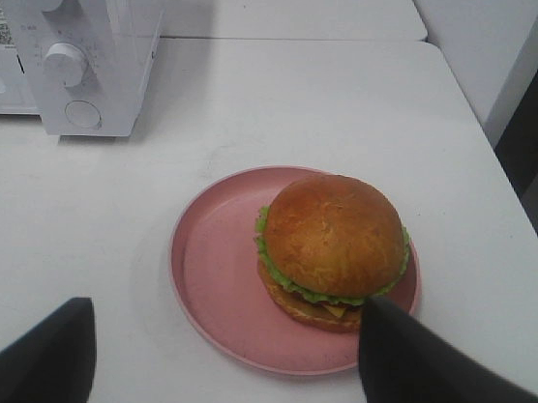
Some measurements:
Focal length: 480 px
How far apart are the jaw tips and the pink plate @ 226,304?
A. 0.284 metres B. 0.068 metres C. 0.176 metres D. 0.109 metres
A.

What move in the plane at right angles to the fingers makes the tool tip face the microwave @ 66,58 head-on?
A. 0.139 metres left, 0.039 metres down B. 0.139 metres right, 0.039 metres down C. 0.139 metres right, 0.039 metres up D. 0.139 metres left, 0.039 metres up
D.

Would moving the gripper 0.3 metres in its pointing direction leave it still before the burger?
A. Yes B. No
B.

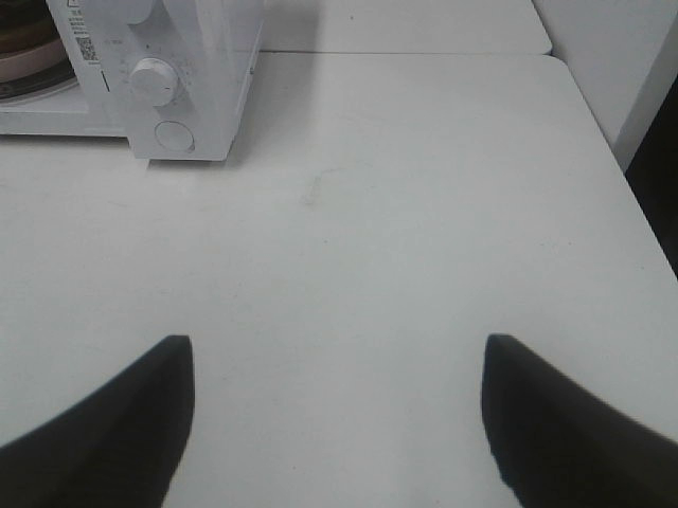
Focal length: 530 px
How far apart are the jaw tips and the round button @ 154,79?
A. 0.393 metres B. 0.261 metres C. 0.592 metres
A.

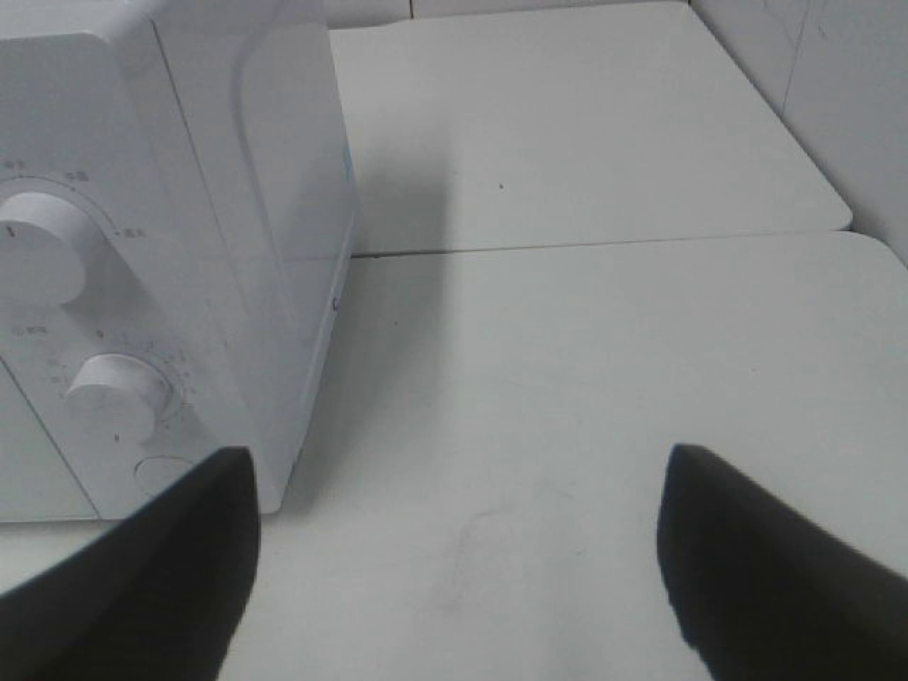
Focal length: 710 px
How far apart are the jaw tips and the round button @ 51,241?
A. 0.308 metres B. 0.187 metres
B.

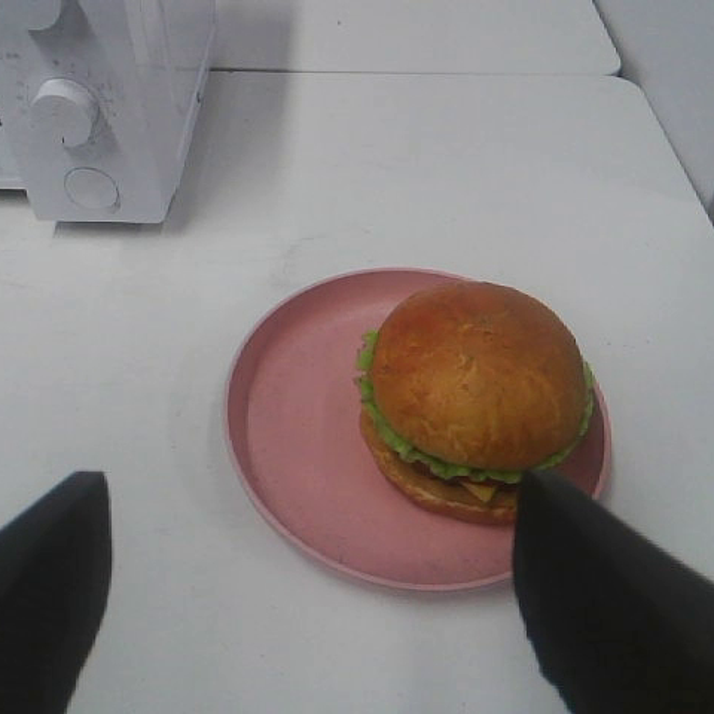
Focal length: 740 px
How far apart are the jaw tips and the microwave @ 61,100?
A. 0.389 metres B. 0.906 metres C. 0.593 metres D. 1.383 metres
A.

